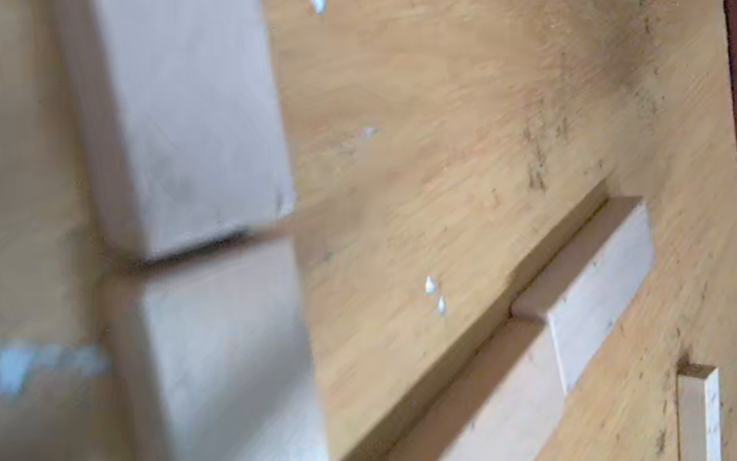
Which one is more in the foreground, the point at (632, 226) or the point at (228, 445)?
the point at (228, 445)
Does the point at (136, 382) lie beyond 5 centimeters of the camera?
yes
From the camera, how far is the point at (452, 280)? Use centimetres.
roughly 17.0 centimeters
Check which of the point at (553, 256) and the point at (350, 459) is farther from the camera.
the point at (553, 256)
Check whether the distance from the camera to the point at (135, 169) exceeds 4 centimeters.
yes
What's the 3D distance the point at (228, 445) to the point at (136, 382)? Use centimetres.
roughly 1.8 centimeters
